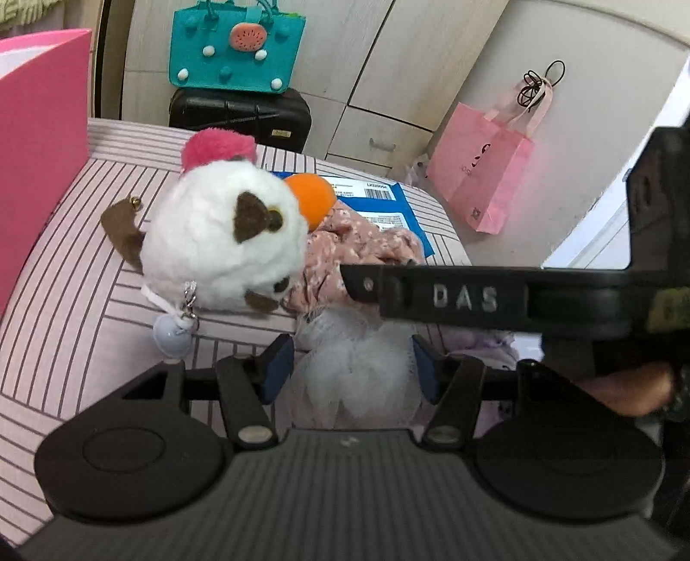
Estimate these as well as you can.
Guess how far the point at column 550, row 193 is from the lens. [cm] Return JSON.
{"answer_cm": 62}
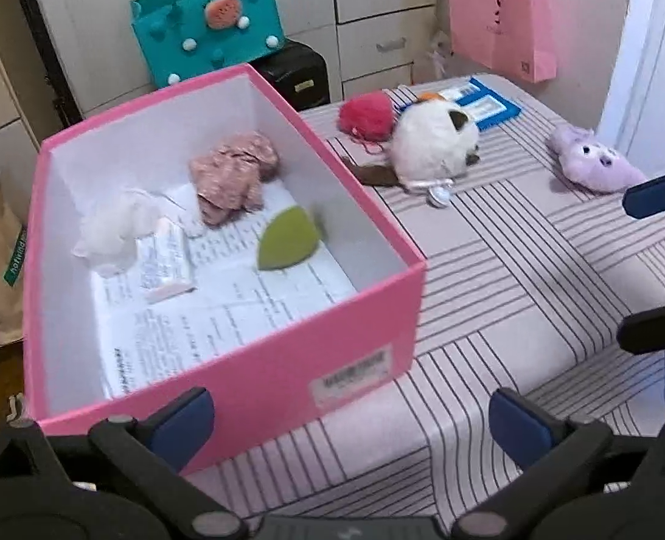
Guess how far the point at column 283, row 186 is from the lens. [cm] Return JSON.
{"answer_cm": 43}
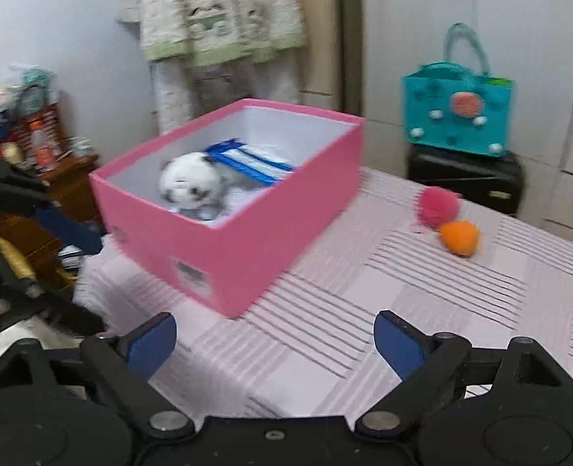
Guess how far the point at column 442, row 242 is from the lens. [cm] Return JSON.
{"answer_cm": 42}
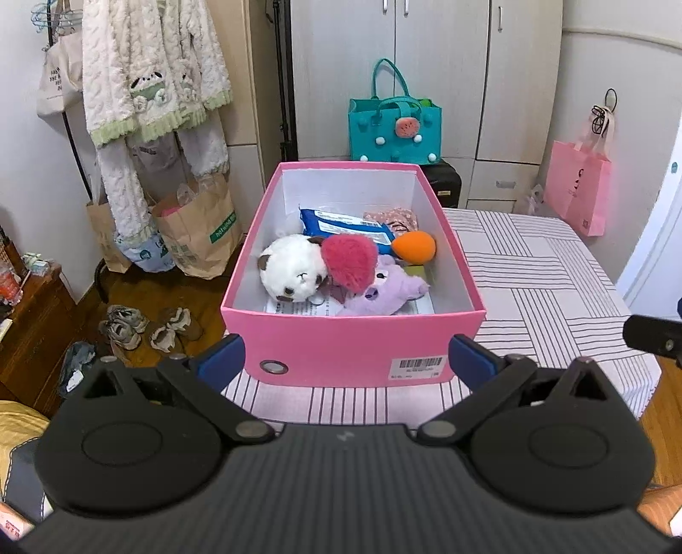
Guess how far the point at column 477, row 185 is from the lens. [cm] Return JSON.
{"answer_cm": 126}
